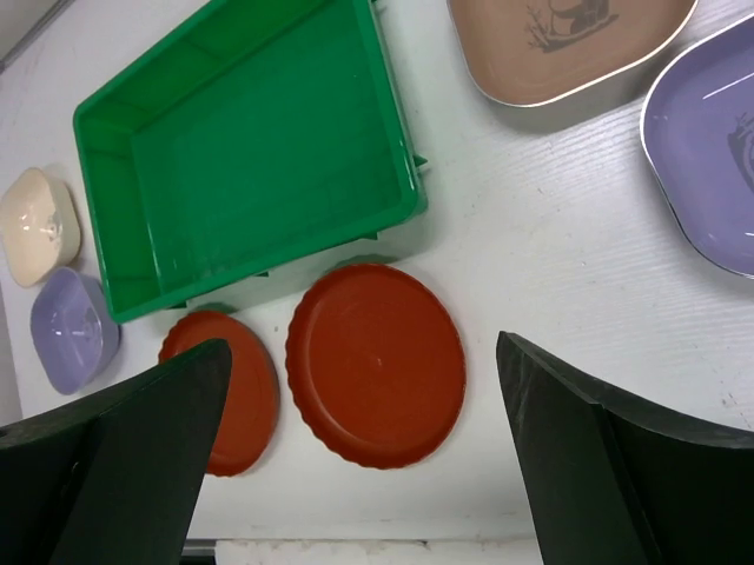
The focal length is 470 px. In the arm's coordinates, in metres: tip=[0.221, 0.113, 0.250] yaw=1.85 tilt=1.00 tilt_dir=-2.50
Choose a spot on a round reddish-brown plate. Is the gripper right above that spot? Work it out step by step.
Round reddish-brown plate: at (375, 364)
Spot straight below the gripper: (523, 317)
Gap right in the image: about -0.126 m
Gap up in the image: about -0.041 m
Image right, in the arm's axes = (cos(yaw), sin(yaw)) = (cos(1.85), sin(1.85)) = (-0.276, 0.961)
Image up, in the arm's axes = (-sin(yaw), cos(yaw)) = (-0.961, -0.276)
Move = gap right * image right + gap up * image up = -0.126 * (-0.276, 0.961) + (-0.041) * (-0.961, -0.276) = (0.074, -0.110) m
Target = tip + move = (0.221, 0.113) + (0.074, -0.110) = (0.295, 0.003) m
Length of the move = sqrt(0.074^2 + (-0.110)^2) = 0.133 m
Lined up (within 0.02 m)? 0.133 >= 0.02, so no
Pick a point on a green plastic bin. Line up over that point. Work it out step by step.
Green plastic bin: at (247, 150)
Spot straight below the gripper: (523, 317)
Gap right in the image: about -0.263 m
Gap up in the image: about 0.167 m
Image right, in the arm's axes = (cos(yaw), sin(yaw)) = (cos(1.85), sin(1.85)) = (-0.276, 0.961)
Image up, in the arm's axes = (-sin(yaw), cos(yaw)) = (-0.961, -0.276)
Move = gap right * image right + gap up * image up = -0.263 * (-0.276, 0.961) + 0.167 * (-0.961, -0.276) = (-0.088, -0.299) m
Target = tip + move = (0.221, 0.113) + (-0.088, -0.299) = (0.133, -0.186) m
Length of the move = sqrt((-0.088)^2 + (-0.299)^2) = 0.312 m
Lined up before moving (within 0.02 m)? 0.312 >= 0.02, so no
